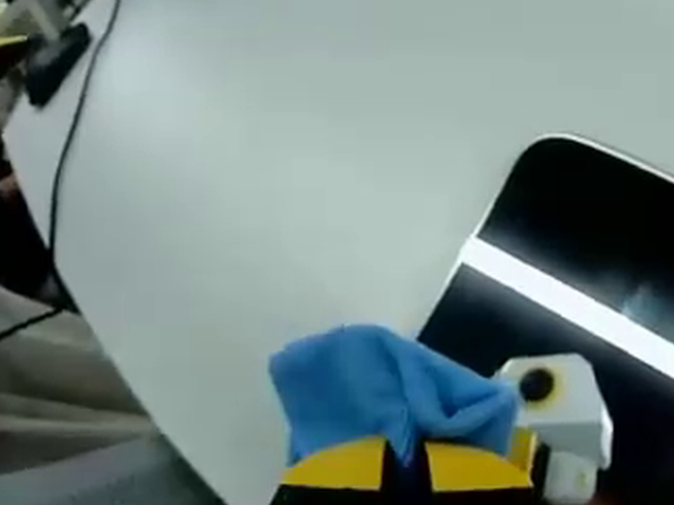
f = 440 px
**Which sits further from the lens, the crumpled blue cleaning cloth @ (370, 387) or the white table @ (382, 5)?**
the white table

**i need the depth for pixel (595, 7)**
about 15.2 cm

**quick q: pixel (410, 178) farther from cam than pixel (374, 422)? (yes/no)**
yes

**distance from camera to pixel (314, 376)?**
about 12.3 cm

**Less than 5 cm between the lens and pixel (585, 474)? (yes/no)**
no

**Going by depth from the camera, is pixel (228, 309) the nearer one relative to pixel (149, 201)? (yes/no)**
yes

